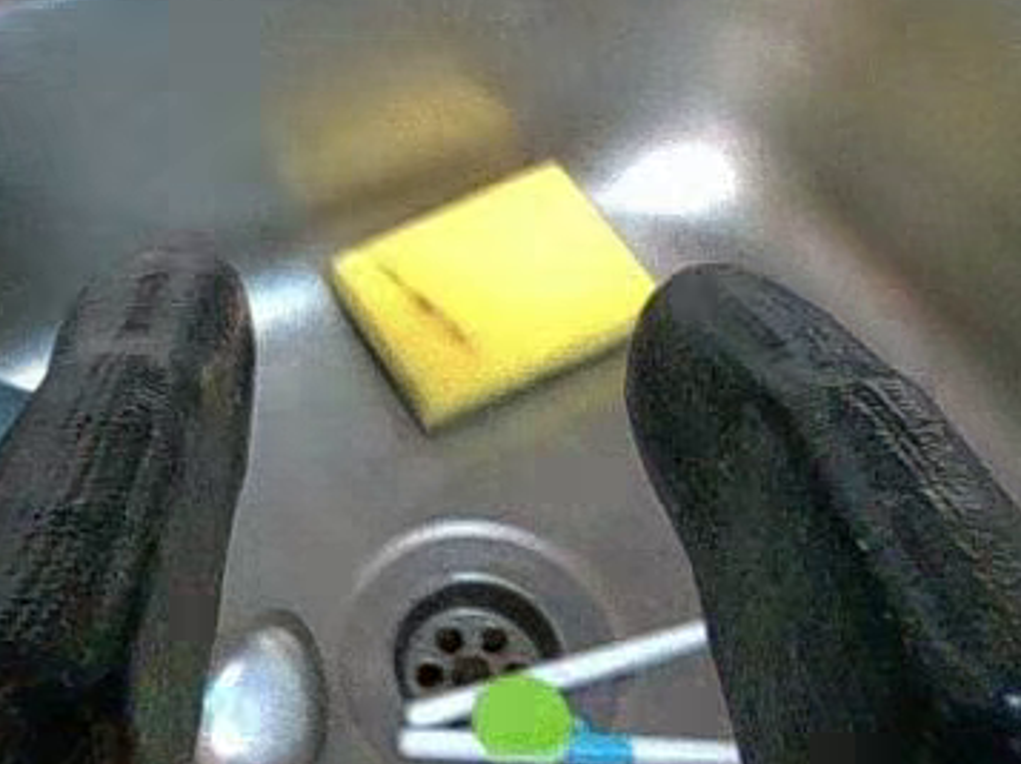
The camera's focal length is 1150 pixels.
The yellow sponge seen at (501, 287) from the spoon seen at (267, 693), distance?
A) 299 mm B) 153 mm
B
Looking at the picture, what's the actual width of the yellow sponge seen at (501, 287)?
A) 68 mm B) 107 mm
A
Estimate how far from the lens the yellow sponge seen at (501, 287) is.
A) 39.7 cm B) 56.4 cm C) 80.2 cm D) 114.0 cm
A
